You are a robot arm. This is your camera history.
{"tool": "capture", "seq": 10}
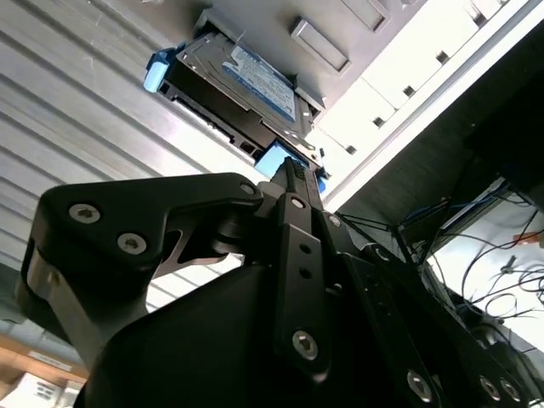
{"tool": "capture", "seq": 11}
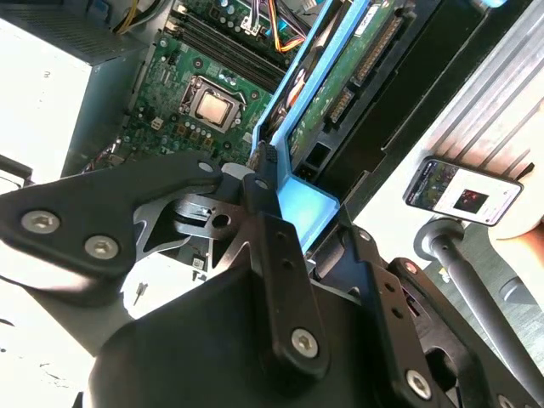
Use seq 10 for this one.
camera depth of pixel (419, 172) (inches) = 48.6
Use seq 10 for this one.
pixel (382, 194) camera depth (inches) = 50.6
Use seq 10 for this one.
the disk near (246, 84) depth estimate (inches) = 8.1
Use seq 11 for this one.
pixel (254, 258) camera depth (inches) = 3.3
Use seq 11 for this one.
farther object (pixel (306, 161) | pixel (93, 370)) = pixel (306, 161)
